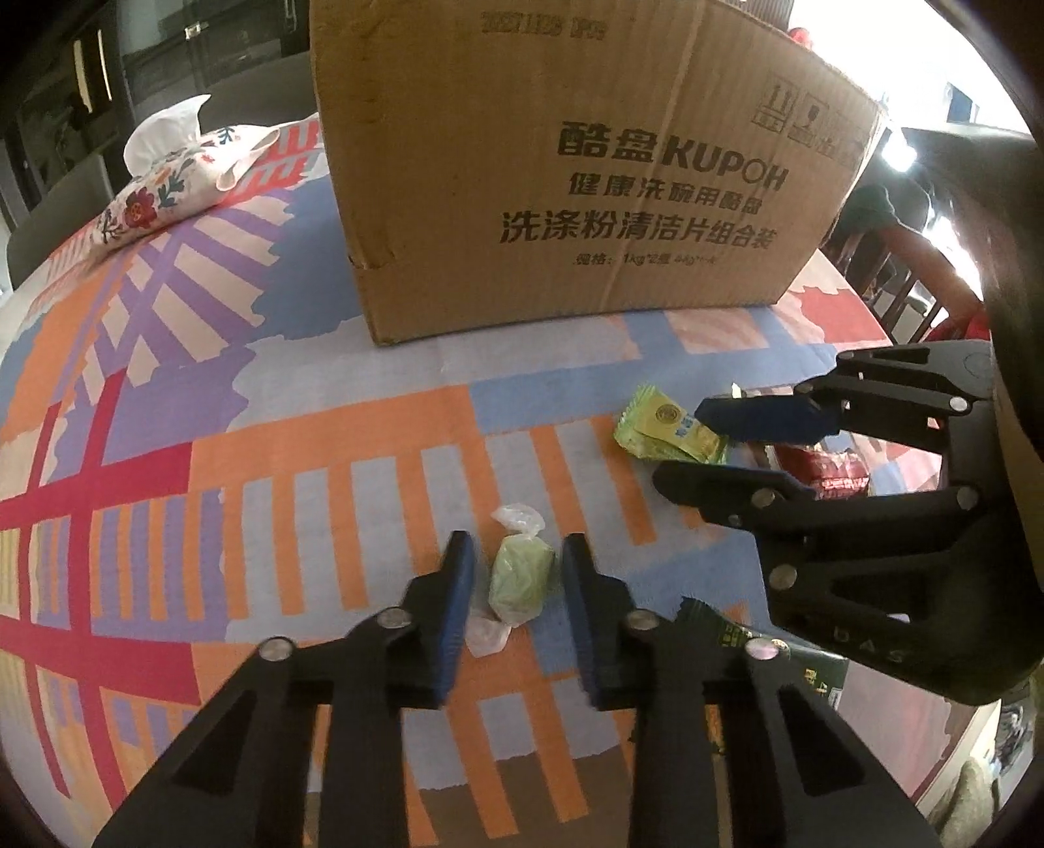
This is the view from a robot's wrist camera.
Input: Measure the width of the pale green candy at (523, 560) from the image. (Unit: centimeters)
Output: 1.7 centimeters
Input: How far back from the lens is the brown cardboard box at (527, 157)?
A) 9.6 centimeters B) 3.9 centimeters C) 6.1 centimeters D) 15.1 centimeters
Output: A)
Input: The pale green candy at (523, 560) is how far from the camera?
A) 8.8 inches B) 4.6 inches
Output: B)
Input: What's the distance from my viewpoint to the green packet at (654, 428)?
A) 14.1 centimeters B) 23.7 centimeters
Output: A)
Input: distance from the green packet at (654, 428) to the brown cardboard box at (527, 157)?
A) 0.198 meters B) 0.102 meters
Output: B)
